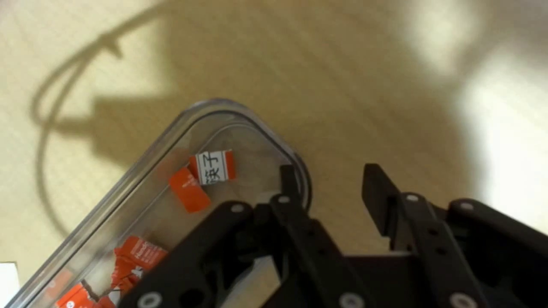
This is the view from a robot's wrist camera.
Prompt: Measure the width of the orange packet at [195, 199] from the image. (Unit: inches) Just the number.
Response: 0.6

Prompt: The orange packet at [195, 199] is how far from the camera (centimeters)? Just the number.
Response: 19.8

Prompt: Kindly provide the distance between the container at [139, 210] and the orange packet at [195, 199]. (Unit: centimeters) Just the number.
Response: 4.2

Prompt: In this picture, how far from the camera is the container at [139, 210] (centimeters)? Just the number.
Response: 21.0

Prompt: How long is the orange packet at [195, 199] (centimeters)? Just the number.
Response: 2.8

